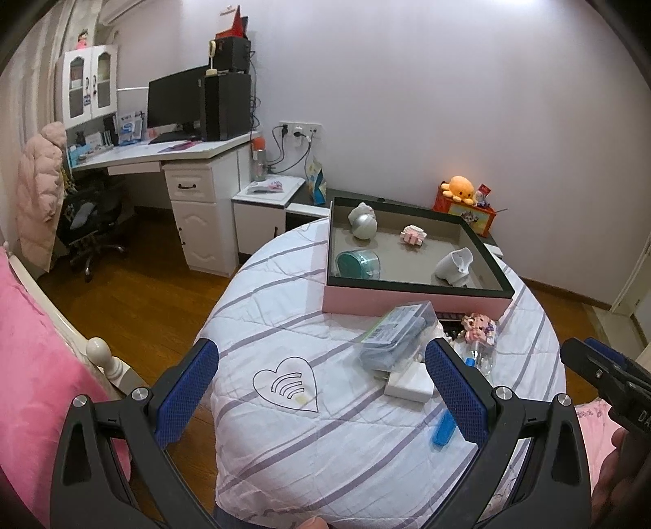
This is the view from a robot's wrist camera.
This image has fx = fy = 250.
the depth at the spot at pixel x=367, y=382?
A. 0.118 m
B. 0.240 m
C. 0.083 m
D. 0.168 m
B
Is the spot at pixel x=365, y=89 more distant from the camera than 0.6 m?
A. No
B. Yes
B
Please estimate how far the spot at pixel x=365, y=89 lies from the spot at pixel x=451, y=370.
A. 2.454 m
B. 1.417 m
B
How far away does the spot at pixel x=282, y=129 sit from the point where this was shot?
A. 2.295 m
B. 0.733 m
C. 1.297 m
C
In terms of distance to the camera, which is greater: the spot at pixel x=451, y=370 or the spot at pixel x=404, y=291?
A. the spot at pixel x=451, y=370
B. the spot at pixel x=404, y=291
B
